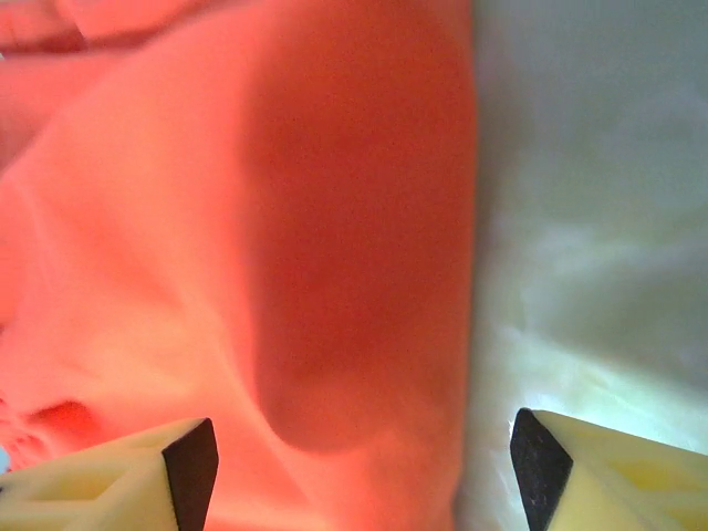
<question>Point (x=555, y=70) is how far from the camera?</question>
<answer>From the lens, point (x=555, y=70) is about 9.7 cm away.</answer>
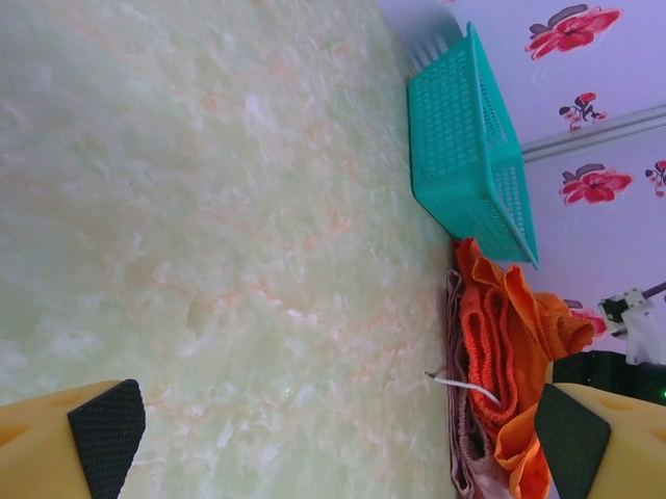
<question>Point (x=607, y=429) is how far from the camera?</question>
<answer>From the lens, point (x=607, y=429) is about 7.0 cm away.</answer>
